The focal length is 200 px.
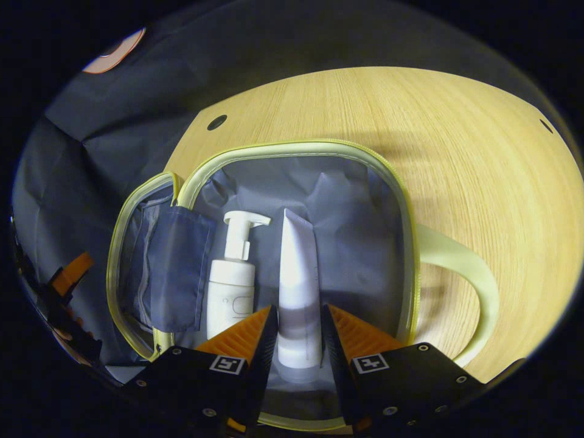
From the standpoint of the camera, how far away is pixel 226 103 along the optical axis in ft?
1.299

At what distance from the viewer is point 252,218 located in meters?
0.194

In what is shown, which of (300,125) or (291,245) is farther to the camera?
(300,125)

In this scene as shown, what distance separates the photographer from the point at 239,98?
1.252 feet

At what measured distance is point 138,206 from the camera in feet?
0.930

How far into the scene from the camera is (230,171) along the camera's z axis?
19.8 cm

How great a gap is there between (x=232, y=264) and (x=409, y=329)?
0.491ft

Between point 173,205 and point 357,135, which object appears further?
point 357,135

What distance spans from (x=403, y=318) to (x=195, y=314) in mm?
201

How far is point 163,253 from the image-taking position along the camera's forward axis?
16.6cm

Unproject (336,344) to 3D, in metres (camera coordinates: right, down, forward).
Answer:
(0.024, 0.078, 0.085)

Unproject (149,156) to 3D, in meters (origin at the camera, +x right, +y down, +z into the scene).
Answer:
(-0.503, -0.255, 0.526)

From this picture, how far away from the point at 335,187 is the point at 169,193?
24.0 centimetres

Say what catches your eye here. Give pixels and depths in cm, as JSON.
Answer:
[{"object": "white pump bottle", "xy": [230, 292], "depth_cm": 15.4}, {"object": "small suitcase", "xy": [409, 243], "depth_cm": 10.4}, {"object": "white tube", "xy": [299, 286], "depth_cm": 13.6}]

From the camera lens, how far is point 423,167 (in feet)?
0.583

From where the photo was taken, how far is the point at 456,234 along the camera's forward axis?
14.2 cm

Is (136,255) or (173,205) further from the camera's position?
(136,255)

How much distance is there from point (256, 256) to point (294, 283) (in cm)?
7.3
